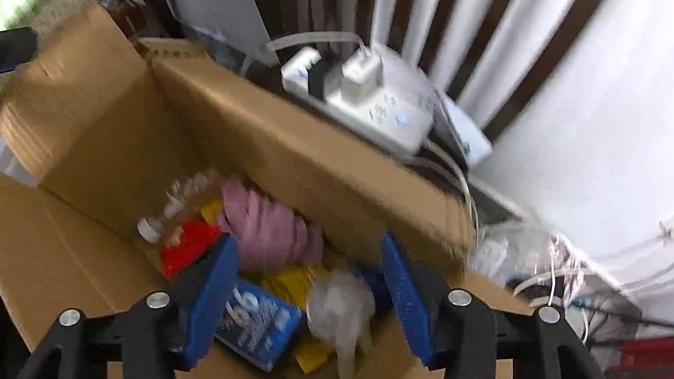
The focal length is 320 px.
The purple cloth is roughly 106 millimetres across.
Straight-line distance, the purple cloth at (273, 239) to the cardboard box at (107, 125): 192 millimetres.
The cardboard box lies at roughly 246 millimetres from the camera.
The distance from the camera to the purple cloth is 300 millimetres.
